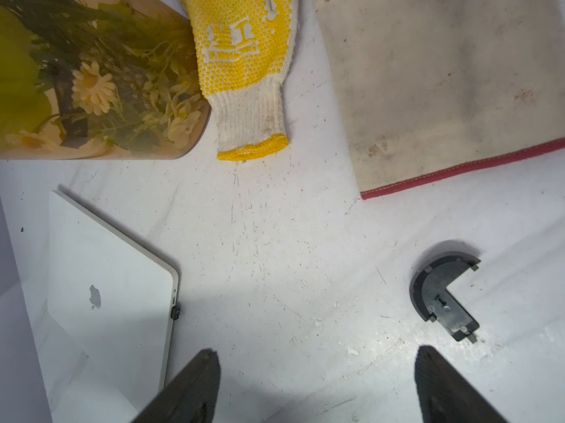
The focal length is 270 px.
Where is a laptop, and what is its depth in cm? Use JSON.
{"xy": [103, 273], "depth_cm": 37.3}
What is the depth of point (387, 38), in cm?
18.0
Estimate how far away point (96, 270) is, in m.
0.38
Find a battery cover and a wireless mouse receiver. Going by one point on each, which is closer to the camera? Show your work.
Battery cover: pixel (444, 294), depth ≈ 18.6 cm
Wireless mouse receiver: pixel (174, 311), depth ≈ 31.5 cm
Compare the depths: 18.6 < 31.5
Answer: battery cover
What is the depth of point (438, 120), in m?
0.17
